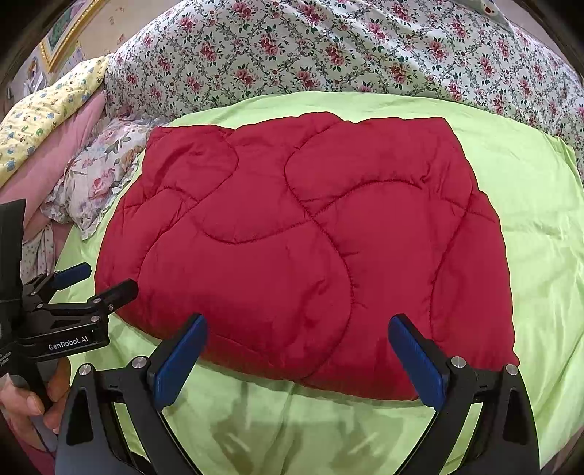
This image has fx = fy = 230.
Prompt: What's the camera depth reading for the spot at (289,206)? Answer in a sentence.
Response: I'd estimate 0.182 meters.

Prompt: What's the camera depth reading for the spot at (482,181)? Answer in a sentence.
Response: I'd estimate 0.255 meters.

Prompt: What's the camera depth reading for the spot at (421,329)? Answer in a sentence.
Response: I'd estimate 0.130 meters.

